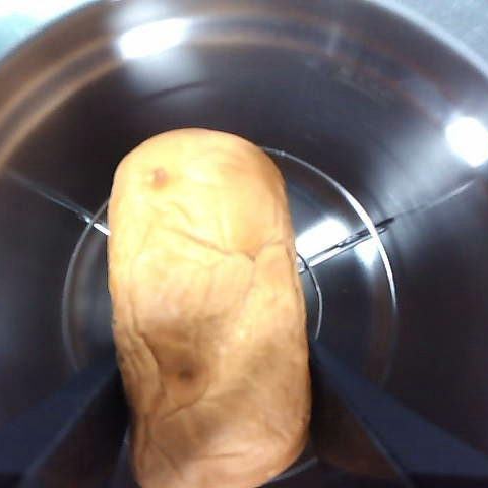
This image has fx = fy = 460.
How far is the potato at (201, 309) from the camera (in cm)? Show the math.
Real span ~ 4.3 cm
Endpoints: (113, 317), (304, 301)
Apparent span = sqrt((304 - 113)**2 + (317 - 301)**2) = 192 px
Depth = focal length * real span / apparent span = 460 * 4.3 / 192 = 10.3 cm
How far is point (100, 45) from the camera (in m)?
0.116
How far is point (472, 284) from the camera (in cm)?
12.7
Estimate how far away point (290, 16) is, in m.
0.116
